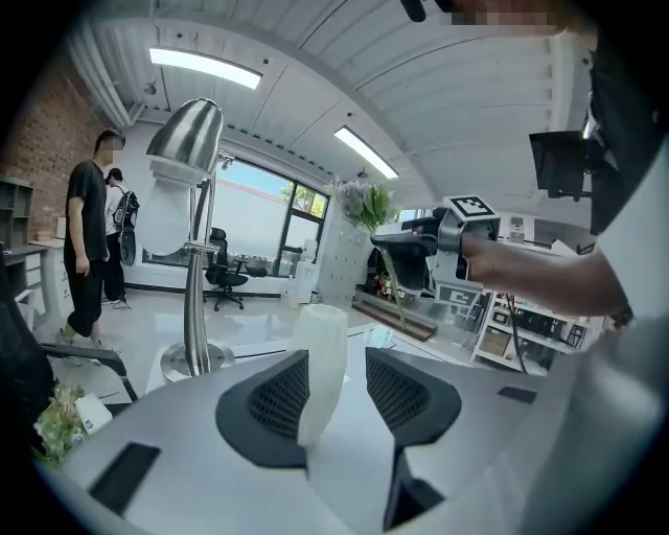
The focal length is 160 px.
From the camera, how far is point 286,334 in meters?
1.85

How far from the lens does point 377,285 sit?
437.9 centimetres

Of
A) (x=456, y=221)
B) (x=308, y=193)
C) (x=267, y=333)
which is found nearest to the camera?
(x=456, y=221)

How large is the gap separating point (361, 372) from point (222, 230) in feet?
9.11

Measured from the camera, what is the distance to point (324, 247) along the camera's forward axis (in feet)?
11.71

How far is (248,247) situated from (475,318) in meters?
5.25

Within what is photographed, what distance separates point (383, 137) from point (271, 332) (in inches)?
118.94

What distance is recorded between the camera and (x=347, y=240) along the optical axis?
3452mm

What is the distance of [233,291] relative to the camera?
253.5 centimetres

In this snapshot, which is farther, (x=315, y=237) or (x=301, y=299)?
(x=315, y=237)

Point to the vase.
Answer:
(322, 366)

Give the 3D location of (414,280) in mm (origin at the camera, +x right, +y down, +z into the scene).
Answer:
(129, 18, 245)

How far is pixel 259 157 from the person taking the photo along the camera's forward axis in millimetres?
2358

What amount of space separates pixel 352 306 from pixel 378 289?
115.7cm

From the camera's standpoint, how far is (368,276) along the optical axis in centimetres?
464.5

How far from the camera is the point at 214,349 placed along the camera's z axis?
10.46 inches

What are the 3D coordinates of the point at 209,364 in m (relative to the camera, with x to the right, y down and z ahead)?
(-0.239, 0.178, 0.223)

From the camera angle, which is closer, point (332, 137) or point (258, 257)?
point (332, 137)
